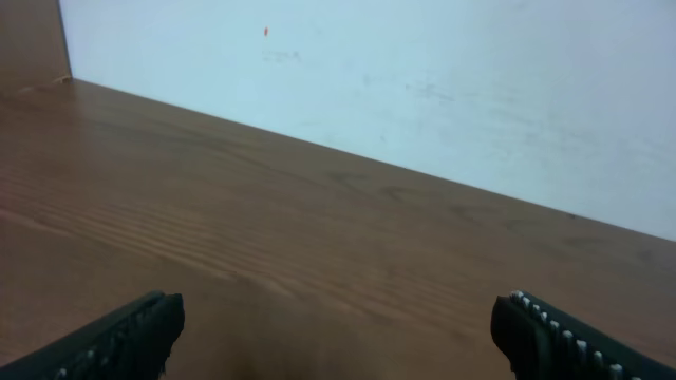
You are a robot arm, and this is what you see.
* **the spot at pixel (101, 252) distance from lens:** 32.3 cm
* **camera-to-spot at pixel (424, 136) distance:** 60.1 cm
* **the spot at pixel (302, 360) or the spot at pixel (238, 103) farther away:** the spot at pixel (238, 103)
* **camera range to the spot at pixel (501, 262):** 46.2 cm
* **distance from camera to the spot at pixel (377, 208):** 50.1 cm
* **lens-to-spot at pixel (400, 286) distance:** 38.0 cm
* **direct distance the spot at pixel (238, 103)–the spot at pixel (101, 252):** 36.1 cm
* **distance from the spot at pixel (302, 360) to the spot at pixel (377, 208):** 26.1 cm
